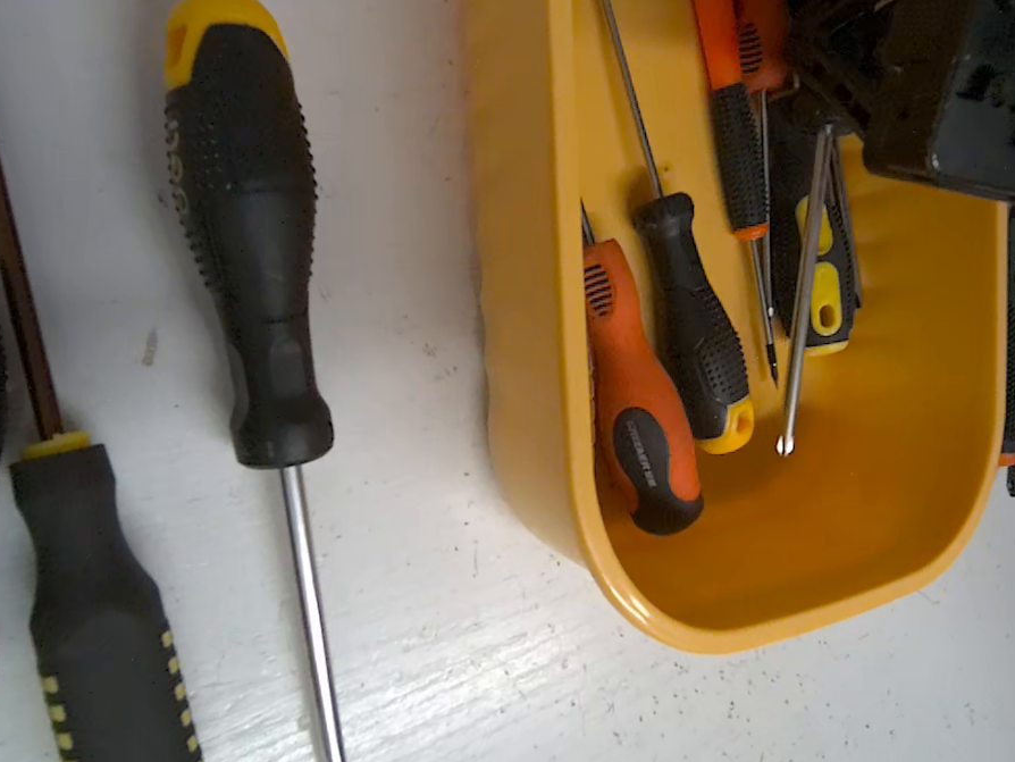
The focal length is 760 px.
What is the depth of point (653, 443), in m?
0.216
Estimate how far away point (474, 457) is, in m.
0.219
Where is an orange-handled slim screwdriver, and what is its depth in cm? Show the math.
Position in the image: (648, 458)
Endpoints: (610, 240), (661, 535)
Span in pixels = sqrt((661 - 610)**2 + (535 - 240)**2) = 299 px
True span ~ 8.1 cm
Depth = focal length * true span / span in pixels = 760 * 8.1 / 299 = 20.6 cm
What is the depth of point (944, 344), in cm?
23.9
